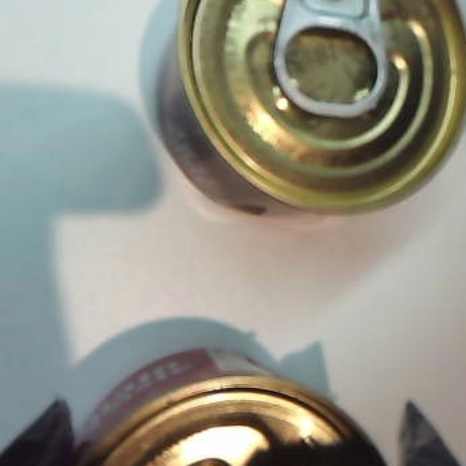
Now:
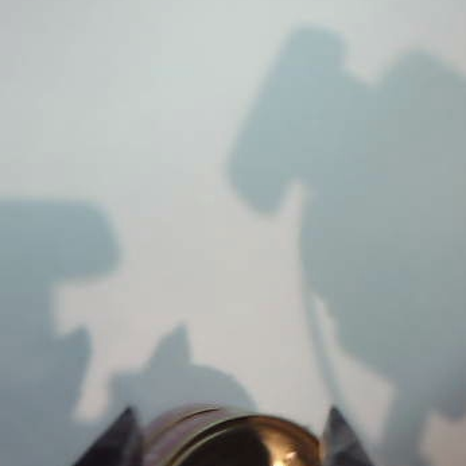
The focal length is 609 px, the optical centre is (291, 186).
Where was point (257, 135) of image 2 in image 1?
out of view
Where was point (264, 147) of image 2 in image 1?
out of view
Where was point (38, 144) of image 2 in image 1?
out of view
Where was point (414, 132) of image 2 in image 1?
out of view
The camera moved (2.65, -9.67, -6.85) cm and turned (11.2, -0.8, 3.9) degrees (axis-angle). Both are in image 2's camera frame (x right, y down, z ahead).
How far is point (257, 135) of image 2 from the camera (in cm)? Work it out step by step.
Same point in image 1: out of view, so can't triangulate
Depth by eye ≈ 24.9 cm
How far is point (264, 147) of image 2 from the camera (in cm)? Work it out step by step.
Same point in image 1: out of view, so can't triangulate
Depth by eye ≈ 24.9 cm
